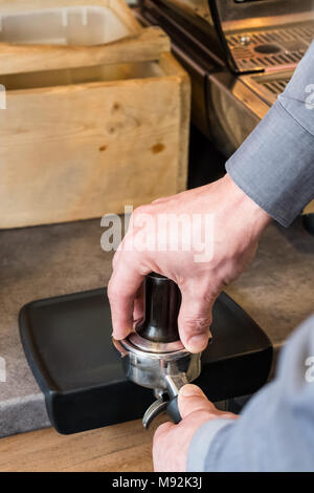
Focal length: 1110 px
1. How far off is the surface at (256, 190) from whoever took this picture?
88 cm
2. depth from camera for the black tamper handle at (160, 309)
92 cm
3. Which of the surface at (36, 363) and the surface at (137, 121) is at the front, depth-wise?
the surface at (36, 363)
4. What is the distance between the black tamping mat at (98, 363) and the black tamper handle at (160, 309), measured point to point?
8 cm
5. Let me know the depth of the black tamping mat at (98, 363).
96 cm
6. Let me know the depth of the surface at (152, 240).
88 cm
